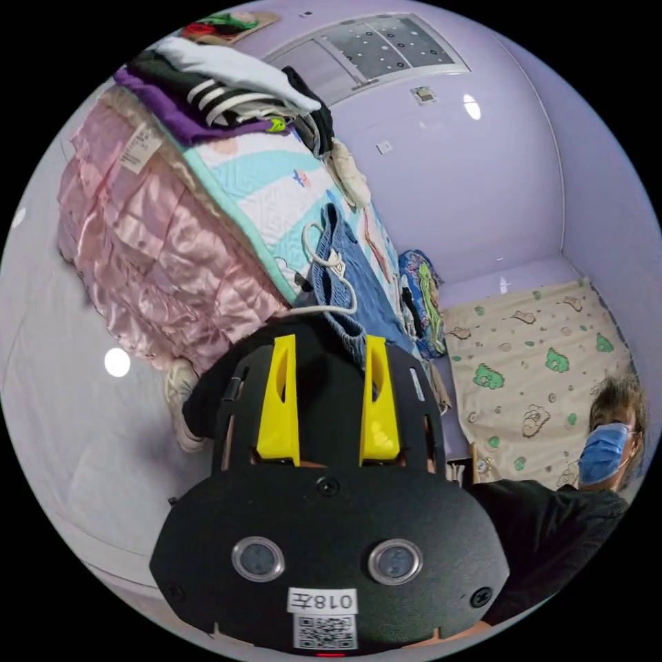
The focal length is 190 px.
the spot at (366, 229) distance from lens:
1.04 m
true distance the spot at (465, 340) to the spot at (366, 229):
1.65 m
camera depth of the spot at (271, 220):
0.30 m
